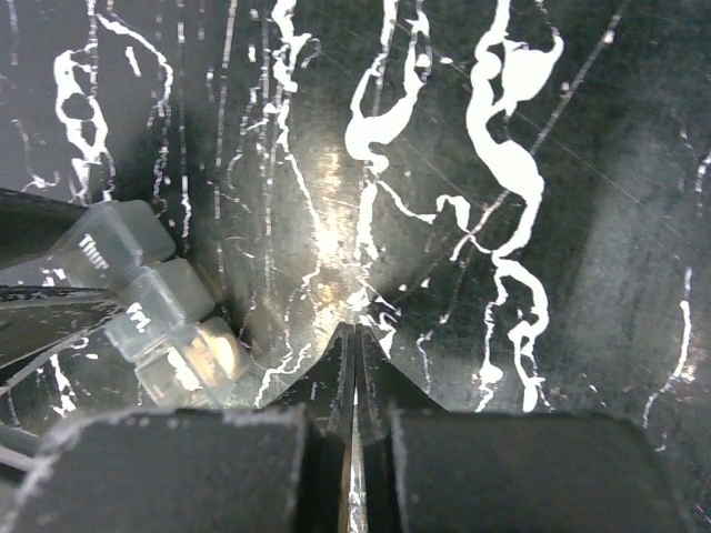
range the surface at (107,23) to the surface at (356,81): 4.1 inches.
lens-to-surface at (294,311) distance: 6.7 inches.
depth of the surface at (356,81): 5.6 inches.
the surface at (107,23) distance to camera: 6.5 inches.
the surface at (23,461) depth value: 10.3 inches.
